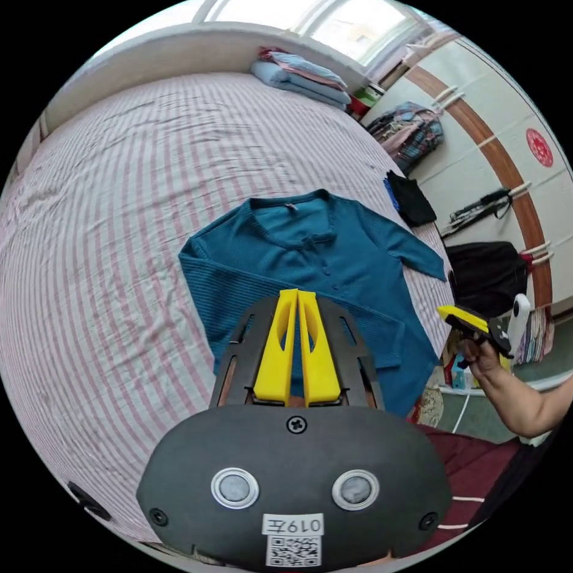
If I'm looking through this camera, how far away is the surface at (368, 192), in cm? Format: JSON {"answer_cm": 54.7}
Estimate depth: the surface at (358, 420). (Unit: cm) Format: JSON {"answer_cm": 4.4}
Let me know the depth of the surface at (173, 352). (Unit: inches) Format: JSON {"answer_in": 9.6}
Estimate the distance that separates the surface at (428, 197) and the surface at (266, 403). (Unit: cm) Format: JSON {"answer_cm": 191.1}
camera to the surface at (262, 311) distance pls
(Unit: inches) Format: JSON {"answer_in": 4.0}
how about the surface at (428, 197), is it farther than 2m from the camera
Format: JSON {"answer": false}
